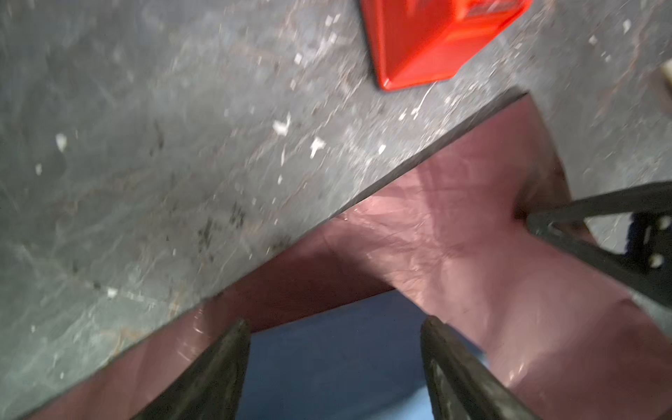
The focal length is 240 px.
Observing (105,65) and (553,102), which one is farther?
(553,102)

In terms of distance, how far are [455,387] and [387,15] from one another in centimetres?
16.1

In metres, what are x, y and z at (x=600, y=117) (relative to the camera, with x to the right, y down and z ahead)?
(0.246, -0.071, 0.217)

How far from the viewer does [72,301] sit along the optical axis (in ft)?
0.409

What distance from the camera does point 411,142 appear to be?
0.556 feet

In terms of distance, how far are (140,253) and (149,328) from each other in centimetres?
4.1

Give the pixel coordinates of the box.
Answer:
(338, 363)

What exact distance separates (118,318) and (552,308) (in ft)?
1.073

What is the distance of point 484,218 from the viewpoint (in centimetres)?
18.8

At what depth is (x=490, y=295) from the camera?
194mm

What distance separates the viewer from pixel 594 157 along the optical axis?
0.711ft

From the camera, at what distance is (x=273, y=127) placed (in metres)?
0.146

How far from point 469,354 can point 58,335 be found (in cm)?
19.5

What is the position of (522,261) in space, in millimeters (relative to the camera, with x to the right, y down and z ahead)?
(159, 50, 200)

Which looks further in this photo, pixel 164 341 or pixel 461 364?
pixel 164 341

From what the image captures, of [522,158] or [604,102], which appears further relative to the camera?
[604,102]

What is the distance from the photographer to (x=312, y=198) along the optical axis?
0.154m

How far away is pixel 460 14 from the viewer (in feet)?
0.330
